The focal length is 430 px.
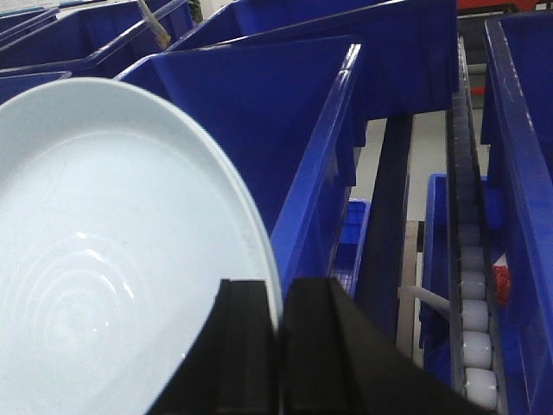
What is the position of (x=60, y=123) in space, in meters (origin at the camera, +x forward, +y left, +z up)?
(0.161, 0.080, 0.026)

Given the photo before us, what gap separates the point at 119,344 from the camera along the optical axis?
0.15 metres

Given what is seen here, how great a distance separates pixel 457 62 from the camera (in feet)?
2.04

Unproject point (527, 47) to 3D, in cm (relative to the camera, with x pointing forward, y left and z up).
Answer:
(53.5, -31.3, 18.3)

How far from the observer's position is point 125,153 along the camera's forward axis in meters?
0.16

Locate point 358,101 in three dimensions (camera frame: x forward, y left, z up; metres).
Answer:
(0.605, -0.116, 0.130)

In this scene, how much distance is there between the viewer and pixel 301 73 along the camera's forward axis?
62.7cm

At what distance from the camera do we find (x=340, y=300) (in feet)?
0.34

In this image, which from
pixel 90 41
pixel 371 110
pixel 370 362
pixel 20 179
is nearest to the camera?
pixel 370 362

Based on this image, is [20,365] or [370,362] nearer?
[370,362]

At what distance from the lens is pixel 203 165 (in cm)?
14.5

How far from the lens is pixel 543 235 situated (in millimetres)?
237

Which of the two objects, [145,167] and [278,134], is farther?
[278,134]

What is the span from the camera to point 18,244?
173 millimetres

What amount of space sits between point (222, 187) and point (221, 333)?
6.2 centimetres

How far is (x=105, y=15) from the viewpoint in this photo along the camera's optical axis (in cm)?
121.6

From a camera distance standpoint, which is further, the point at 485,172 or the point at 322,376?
the point at 485,172

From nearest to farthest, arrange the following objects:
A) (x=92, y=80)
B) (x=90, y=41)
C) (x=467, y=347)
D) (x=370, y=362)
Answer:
(x=370, y=362)
(x=92, y=80)
(x=467, y=347)
(x=90, y=41)

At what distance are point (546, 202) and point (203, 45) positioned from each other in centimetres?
72.4

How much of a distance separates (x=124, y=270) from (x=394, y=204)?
40.4 centimetres

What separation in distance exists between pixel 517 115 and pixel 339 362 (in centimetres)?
33.6

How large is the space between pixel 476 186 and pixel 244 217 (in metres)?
0.49

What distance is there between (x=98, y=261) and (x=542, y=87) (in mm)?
592
